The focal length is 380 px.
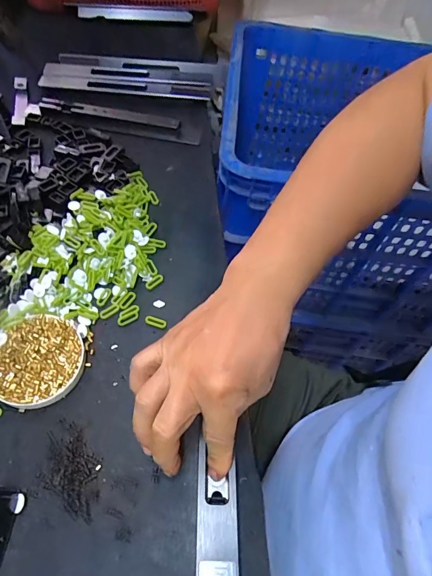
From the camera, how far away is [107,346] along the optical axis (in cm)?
31.1

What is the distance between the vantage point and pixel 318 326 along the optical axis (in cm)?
63.2

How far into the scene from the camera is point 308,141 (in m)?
0.725

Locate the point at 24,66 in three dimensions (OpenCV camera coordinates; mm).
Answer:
(-264, -303, 537)

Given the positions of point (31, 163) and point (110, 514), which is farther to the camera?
point (31, 163)

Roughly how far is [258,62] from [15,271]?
52.0 cm

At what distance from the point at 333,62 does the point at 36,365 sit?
60.8cm

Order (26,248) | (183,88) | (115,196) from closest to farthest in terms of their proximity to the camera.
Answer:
(26,248)
(115,196)
(183,88)

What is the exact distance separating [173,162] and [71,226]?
0.149m

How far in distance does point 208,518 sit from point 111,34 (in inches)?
28.66

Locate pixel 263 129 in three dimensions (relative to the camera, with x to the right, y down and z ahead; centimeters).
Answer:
(8.4, -28.3, 71.9)

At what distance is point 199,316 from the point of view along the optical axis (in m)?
0.249

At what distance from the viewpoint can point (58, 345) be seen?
0.298 m

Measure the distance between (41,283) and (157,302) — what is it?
0.101m

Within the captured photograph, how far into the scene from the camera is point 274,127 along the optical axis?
0.712 meters

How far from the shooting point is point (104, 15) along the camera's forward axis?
621mm

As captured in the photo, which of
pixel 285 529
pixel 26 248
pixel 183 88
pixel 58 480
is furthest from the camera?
pixel 183 88

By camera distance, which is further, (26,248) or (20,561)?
(26,248)

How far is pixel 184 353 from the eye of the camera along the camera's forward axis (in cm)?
23.4

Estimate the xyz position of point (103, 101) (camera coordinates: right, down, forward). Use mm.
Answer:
(-142, -231, 488)

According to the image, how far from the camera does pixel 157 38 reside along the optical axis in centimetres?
66.2

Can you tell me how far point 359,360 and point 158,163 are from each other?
49.2cm
